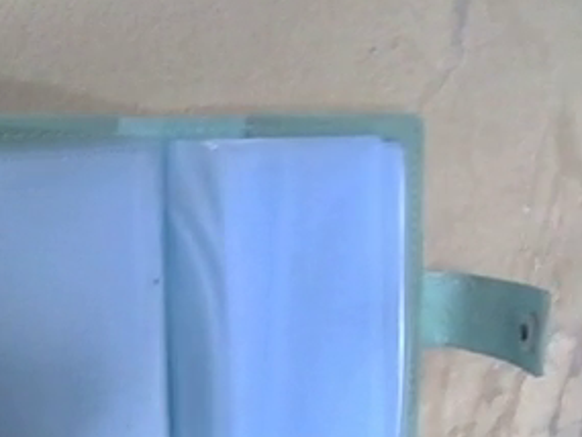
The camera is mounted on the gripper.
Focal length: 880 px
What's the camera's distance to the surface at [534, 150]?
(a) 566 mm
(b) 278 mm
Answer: b
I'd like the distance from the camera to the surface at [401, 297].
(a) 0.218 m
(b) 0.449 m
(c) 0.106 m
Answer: a
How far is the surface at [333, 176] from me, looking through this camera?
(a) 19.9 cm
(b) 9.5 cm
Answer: a
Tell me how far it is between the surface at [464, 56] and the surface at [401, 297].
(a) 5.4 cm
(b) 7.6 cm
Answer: b
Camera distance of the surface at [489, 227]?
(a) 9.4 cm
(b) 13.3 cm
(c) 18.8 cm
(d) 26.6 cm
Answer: d
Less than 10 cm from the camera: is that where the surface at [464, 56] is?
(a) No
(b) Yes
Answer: a
